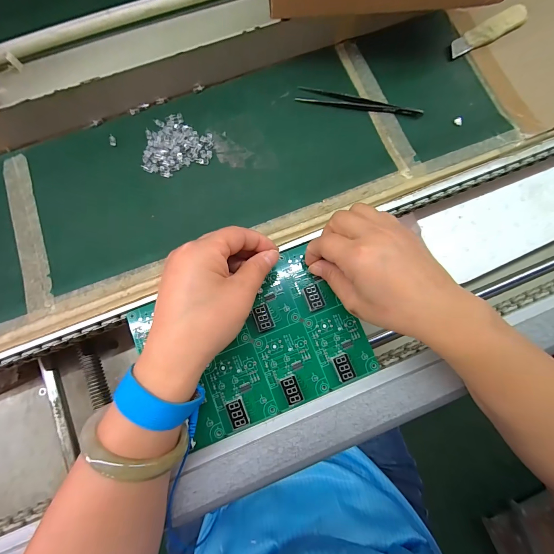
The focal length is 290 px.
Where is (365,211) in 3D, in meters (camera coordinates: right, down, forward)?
(0.077, -0.057, 0.249)

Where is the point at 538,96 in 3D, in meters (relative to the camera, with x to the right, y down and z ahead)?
(0.288, -0.199, 0.317)

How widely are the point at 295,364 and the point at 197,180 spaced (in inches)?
8.11

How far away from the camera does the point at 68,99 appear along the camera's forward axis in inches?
10.69

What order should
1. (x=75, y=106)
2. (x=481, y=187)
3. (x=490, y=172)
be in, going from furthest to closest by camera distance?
(x=481, y=187) → (x=490, y=172) → (x=75, y=106)

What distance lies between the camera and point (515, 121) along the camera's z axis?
12.31 inches

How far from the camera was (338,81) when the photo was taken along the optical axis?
319 mm

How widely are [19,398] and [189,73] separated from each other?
43.7cm

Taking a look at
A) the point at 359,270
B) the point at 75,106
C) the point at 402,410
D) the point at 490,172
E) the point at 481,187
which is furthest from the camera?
the point at 481,187

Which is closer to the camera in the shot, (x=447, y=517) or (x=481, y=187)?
(x=481, y=187)

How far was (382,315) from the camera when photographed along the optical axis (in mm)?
218

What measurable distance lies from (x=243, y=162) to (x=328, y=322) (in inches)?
7.23

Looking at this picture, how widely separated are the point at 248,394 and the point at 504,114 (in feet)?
1.309

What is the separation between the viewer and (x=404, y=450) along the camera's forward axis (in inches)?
17.08

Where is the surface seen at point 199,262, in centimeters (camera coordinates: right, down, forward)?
(-5.2, -1.0, 18.9)

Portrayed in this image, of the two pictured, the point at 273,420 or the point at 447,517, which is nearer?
the point at 273,420

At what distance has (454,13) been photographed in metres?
0.340

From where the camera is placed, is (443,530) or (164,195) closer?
(164,195)

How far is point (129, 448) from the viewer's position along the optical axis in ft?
0.586

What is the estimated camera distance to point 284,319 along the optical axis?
0.905 feet

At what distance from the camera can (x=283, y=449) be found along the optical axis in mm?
246

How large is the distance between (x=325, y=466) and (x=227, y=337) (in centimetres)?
28.3

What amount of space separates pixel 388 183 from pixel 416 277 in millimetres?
128
